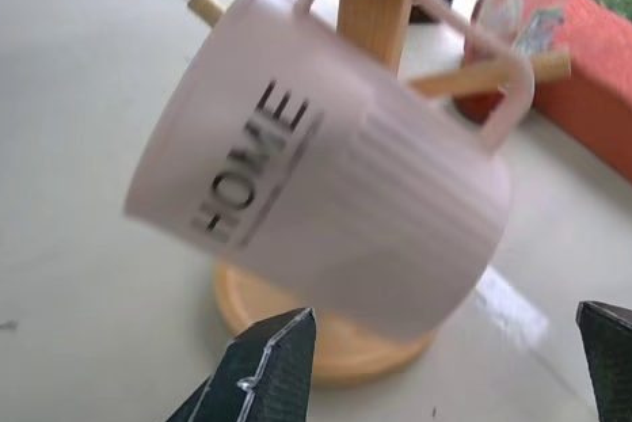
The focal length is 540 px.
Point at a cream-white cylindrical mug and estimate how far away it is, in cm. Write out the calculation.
Pixel: (322, 204)
Edges: (189, 65), (505, 223)
Span in pixels = √((505 − 189)² + (223 − 65)²) = 353 px
Actual span ≈ 10.6 cm
Depth = focal length × actual span ÷ span in pixels = 540 × 10.6 ÷ 353 = 16.2 cm
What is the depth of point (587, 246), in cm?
34.1
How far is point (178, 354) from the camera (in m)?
0.248
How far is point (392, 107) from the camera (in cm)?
15.9
